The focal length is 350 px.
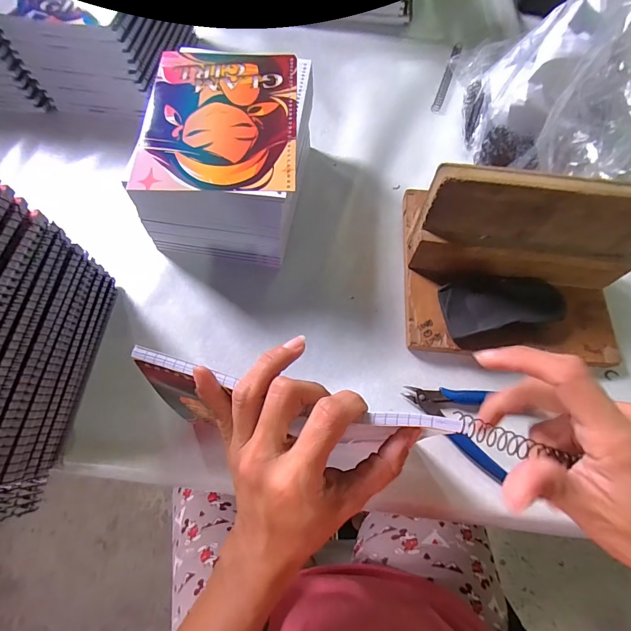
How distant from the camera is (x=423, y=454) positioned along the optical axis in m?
0.323

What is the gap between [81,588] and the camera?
36.66 inches

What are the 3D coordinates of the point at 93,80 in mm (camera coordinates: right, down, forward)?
(-284, -299, 453)

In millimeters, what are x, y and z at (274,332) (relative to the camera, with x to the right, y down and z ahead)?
(-42, 18, 369)

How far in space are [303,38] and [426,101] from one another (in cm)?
22.7

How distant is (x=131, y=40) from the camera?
1.354ft

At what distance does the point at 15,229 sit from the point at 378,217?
346 mm

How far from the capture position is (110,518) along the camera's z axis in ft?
3.264

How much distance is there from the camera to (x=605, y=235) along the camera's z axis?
1.050 ft

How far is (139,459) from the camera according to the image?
0.319 metres

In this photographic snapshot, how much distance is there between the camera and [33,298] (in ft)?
0.884

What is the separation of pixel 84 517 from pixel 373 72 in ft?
4.141

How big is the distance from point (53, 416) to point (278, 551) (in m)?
0.235

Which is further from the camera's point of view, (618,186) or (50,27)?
(50,27)

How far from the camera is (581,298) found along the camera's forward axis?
14.80 inches

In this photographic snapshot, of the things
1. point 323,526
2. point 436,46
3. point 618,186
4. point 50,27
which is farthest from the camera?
point 436,46

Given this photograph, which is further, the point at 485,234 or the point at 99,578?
the point at 99,578

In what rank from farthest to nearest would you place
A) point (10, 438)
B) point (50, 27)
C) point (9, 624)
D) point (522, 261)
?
1. point (9, 624)
2. point (50, 27)
3. point (522, 261)
4. point (10, 438)

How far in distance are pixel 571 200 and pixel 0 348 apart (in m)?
0.450

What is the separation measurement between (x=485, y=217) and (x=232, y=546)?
328 millimetres

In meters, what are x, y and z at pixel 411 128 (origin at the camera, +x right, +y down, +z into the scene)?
(0.134, -0.263, 0.498)

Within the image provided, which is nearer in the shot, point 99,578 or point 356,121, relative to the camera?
point 356,121

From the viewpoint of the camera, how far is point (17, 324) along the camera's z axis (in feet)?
0.839
